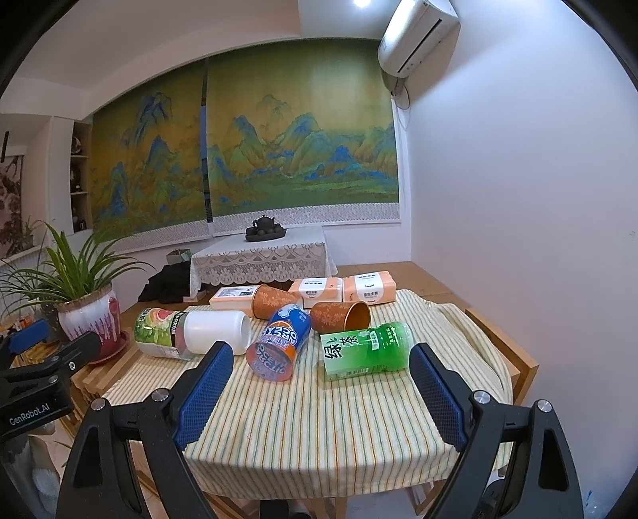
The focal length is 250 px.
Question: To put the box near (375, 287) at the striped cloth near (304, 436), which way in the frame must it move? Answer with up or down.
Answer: Down

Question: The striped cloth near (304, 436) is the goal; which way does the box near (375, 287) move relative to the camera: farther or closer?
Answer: Closer

